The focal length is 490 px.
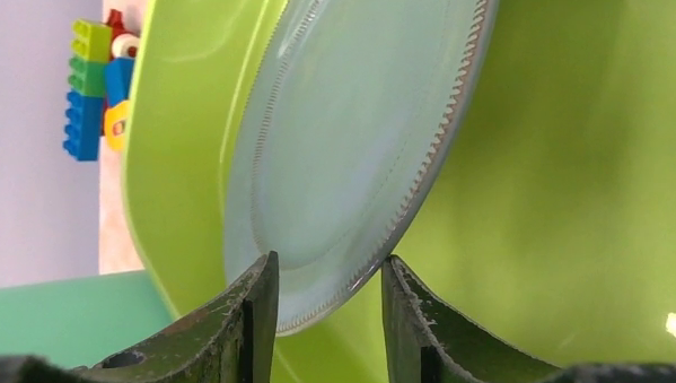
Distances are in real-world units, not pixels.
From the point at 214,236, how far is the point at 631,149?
0.820 feet

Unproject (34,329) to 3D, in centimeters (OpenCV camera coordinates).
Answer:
(-16.4, 7.4, 26.2)

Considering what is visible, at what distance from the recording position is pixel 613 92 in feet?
0.614

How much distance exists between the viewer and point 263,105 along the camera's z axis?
0.765 ft

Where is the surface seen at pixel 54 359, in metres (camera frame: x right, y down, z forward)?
(-0.148, 0.088, 0.253)

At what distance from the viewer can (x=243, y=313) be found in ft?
0.317

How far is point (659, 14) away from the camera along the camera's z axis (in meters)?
0.173

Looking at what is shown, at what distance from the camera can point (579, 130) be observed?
197 mm

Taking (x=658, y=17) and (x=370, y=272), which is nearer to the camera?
(x=370, y=272)

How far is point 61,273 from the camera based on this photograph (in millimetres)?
591

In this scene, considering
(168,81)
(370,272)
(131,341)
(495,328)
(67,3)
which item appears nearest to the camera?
(370,272)

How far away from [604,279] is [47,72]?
0.574 m

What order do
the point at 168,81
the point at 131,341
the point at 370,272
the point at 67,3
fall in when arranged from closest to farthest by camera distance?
the point at 370,272 → the point at 131,341 → the point at 168,81 → the point at 67,3

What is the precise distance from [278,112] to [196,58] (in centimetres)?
11.0

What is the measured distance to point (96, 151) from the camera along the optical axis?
47.3cm

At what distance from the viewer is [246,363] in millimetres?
89

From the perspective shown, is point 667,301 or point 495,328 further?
point 495,328

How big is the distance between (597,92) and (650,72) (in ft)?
0.063

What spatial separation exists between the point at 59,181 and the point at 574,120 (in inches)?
22.19

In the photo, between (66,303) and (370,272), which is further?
(66,303)

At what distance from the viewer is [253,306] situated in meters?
0.101

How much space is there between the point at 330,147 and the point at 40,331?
19.9 cm

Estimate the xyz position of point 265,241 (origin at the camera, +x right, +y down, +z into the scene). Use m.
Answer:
(-0.031, 0.021, 0.209)
